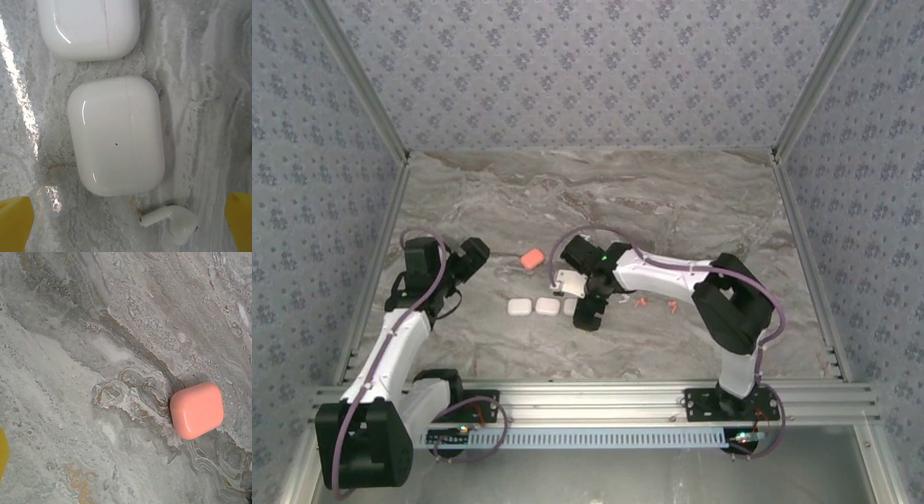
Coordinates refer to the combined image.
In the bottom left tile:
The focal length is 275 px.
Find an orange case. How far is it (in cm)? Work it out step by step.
Pixel: (197, 410)
Edges: (190, 387), (205, 433)
Size in the image = sqrt((205 - 190)^2 + (433 - 387)^2) = 48 px
Real size ≈ 4.4 cm
Distance = focal length * real size / size in the image = 275 * 4.4 / 48 = 25.2 cm
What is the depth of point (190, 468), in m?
0.257
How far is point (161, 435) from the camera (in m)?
0.242
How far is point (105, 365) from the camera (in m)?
0.219
